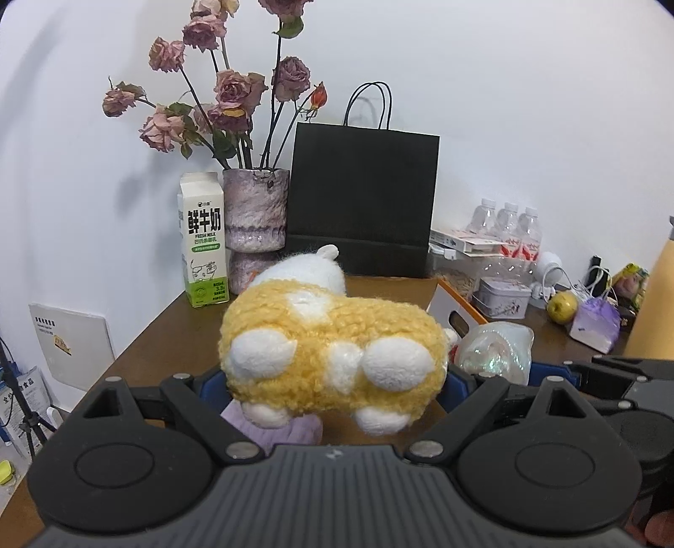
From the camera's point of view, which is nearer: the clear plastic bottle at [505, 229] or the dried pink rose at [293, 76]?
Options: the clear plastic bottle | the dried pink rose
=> the dried pink rose
